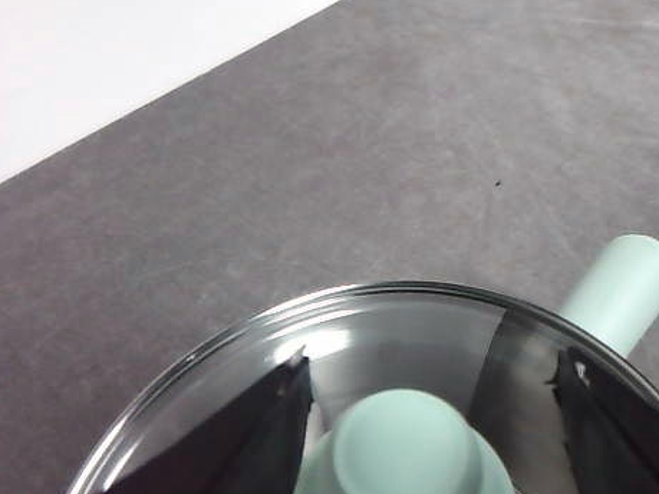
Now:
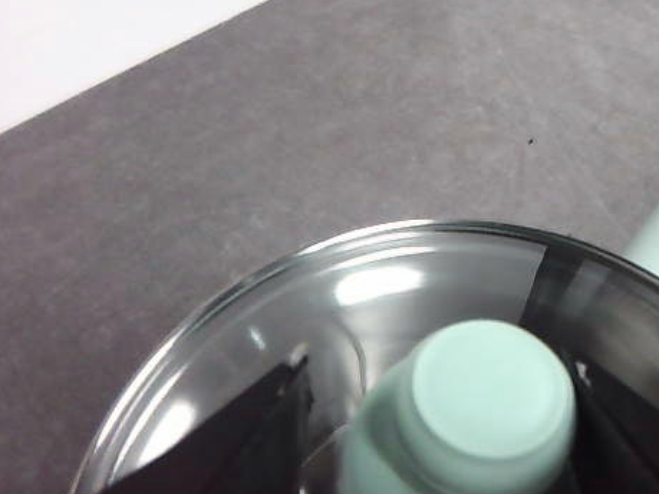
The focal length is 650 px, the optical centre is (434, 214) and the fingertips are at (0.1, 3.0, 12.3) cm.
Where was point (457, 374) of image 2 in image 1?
[372, 442]
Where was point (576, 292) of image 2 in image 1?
[519, 347]
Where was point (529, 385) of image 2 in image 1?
[434, 451]
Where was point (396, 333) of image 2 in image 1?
[351, 389]
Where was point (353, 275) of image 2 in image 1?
[306, 336]
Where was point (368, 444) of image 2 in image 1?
out of view
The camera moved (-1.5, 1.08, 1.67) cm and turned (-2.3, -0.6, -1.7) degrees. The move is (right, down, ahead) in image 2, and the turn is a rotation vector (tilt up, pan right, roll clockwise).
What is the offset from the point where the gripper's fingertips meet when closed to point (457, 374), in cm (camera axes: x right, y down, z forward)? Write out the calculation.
In image 1: (372, 442)
Lens distortion: small
With the camera's turn undone = (372, 442) rotated by (2.3, 0.6, 1.7) degrees = (373, 411)
Parallax in x = 373 − 457 = -84 px
Pixels from centre = 373 − 434 = -61 px
Depth = (focal length × move right − pixels from centre × move ahead) / parallax = (650 × (-1.5) − (-61) × 1.67) / (-84) = (-975 − (-101.87)) / (-84) = -873.13 / (-84) = 10.4 cm
Right of the camera = (x − centre x) × depth / focal length = (457 − 434) × 10.4 / 650 = 0.4 cm
Down from the camera = (y − centre y) × depth / focal length = (374 − 214) × 10.4 / 650 = 2.6 cm
From the fingertips = (right, down, depth) − fingertips = (0.4, 2.6, 10.4) − (0.1, 3.0, 12.3) = (0.3, -0.4, -1.9) cm
Between the fingers? maybe
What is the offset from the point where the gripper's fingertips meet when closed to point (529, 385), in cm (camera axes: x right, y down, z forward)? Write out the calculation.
In image 1: (434, 451)
Lens distortion: small
With the camera's turn undone = (434, 451) rotated by (2.3, 0.6, 1.7) degrees = (434, 422)
Parallax in x = 434 − 529 = -95 px
Pixels from centre = 434 − 434 = 0 px
Depth = (focal length × move right − pixels from centre × move ahead) / parallax = (650 × (-1.5) − 0 × 1.67) / (-95) = (-975 − 0) / (-95) = -975 / (-95) = 10.3 cm
Right of the camera = (x − centre x) × depth / focal length = (529 − 434) × 10.3 / 650 = 1.5 cm
Down from the camera = (y − centre y) × depth / focal length = (385 − 214) × 10.3 / 650 = 2.7 cm
From the fingertips = (right, down, depth) − fingertips = (1.5, 2.7, 10.3) − (0.1, 3.0, 12.3) = (1.4, -0.3, -2.0) cm
Between the fingers? yes
